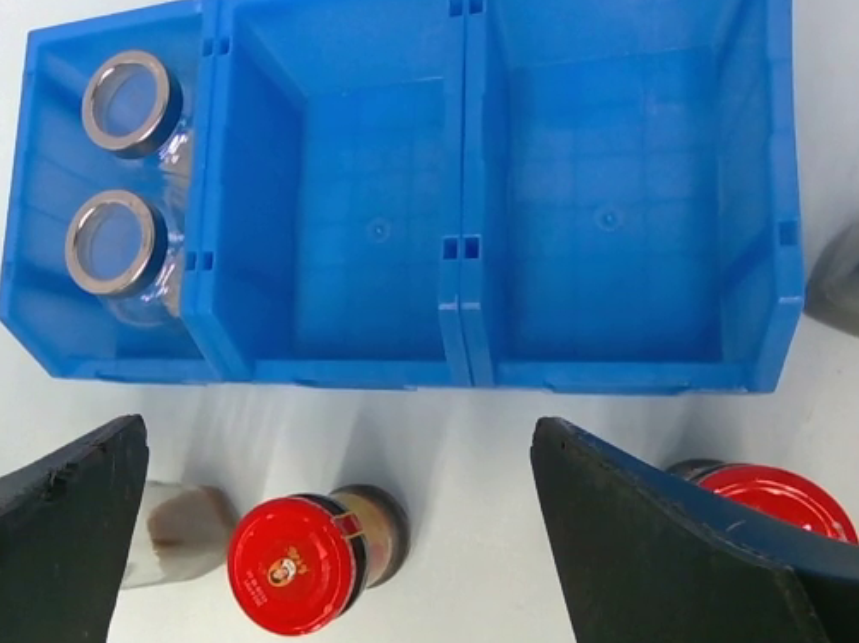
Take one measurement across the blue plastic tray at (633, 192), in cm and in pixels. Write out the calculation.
True span ≈ 14.7 cm
Edge pixels: (466, 166), (794, 166)
Apparent span = 794 - 466 = 328 px
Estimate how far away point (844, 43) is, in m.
0.393
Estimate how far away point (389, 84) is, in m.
0.481
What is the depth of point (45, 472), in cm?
10.7
